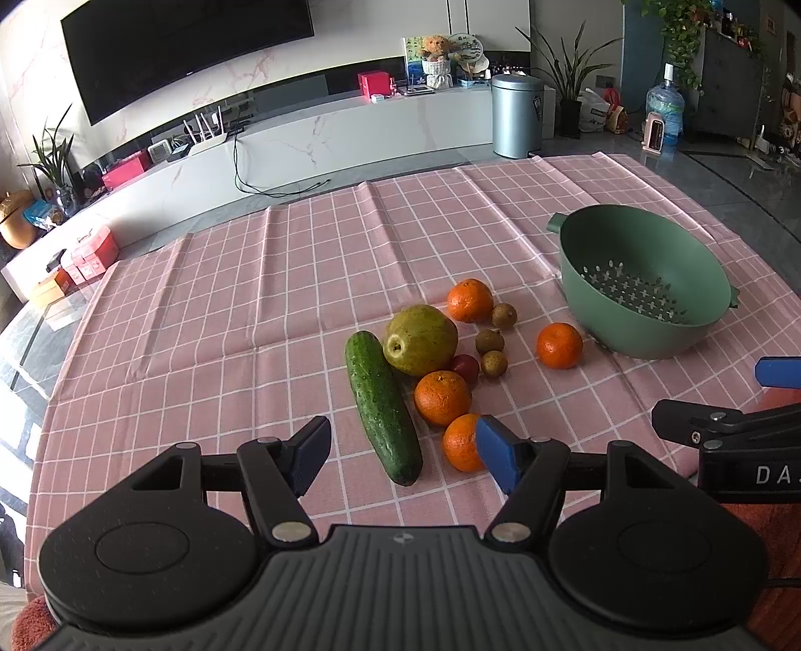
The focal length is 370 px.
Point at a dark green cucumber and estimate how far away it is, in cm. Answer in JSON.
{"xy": [388, 423], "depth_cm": 27.5}
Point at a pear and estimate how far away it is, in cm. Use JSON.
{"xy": [421, 337], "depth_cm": 29.9}
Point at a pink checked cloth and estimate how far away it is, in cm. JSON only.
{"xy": [213, 340], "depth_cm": 39.9}
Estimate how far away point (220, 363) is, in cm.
37.7
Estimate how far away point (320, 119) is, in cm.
146.3
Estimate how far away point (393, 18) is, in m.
1.356
